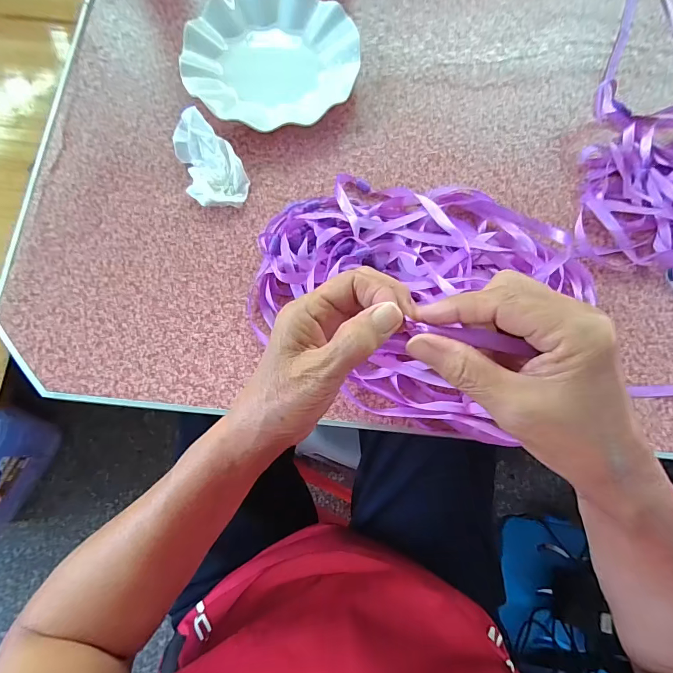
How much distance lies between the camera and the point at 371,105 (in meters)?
0.443

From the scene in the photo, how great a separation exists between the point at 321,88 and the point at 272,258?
204mm

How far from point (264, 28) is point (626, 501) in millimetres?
540

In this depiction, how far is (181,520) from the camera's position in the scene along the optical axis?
0.818ft

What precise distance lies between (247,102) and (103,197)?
0.573 feet

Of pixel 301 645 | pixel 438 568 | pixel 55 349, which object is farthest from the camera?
pixel 438 568

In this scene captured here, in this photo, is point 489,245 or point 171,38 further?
point 171,38

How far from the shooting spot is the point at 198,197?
0.389 meters

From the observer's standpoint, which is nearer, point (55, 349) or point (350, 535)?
point (55, 349)

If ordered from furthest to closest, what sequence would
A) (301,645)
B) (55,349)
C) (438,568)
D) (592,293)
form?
1. (438,568)
2. (592,293)
3. (55,349)
4. (301,645)

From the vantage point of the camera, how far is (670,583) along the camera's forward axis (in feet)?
0.746

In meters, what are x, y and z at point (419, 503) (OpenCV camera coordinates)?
(0.094, 0.193, 0.439)

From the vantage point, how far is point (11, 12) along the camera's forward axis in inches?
19.27

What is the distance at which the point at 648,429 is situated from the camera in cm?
35.8

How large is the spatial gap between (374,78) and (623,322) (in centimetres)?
36.7

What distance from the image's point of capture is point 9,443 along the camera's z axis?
0.866 m

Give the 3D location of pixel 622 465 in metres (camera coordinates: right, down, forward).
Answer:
(0.140, 0.064, 0.193)

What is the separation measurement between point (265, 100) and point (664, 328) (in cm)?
46.0

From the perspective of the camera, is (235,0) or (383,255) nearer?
(383,255)

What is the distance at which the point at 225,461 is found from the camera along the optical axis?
0.784ft

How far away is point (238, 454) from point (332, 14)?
475mm

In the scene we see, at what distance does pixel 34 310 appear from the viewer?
1.163 ft

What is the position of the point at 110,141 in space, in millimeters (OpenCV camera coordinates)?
(-233, -200, 407)
